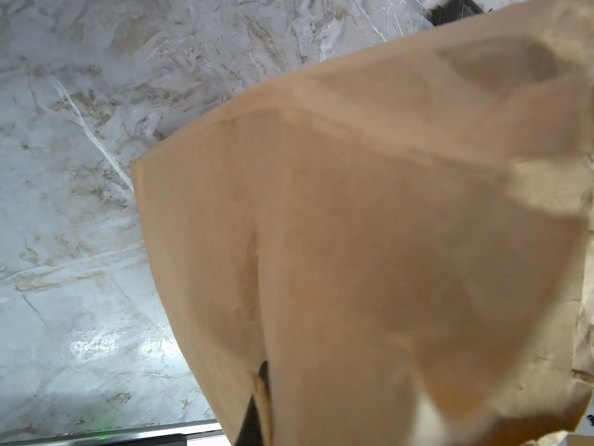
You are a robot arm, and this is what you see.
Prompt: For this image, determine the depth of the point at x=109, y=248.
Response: 0.281 m.

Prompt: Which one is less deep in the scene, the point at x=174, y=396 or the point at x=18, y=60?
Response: Should be the point at x=18, y=60.

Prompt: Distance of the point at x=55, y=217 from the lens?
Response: The point at x=55, y=217 sits about 0.257 m away.

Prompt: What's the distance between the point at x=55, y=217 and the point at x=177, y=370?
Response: 0.222 m or so.

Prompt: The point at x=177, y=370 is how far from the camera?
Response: It's about 0.316 m away.

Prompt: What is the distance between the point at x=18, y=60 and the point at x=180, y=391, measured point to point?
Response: Just about 0.391 m.

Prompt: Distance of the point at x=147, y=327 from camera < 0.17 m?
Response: no

